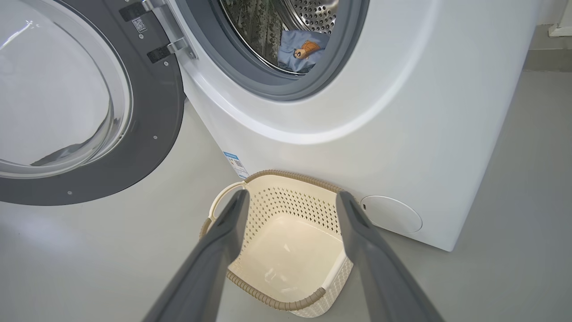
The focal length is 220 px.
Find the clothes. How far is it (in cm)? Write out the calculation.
Location: (302, 51)
Edge pixels: (298, 72), (306, 30)
Span in the image = √((306 − 298)² + (72 − 30)²) = 43 px
Actual span ≈ 7.4 cm
Distance from the camera = focal length × actual span / span in the image = 220 × 7.4 / 43 = 37.9 cm
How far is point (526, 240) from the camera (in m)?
0.340
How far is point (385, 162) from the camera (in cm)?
30.2
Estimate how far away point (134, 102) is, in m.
0.393
